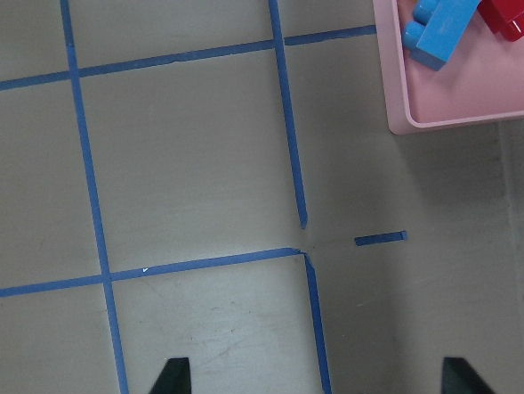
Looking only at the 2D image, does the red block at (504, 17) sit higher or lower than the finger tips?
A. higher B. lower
A. higher
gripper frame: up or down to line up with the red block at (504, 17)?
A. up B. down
A. up
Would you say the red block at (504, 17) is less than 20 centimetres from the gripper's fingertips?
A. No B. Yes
A. No
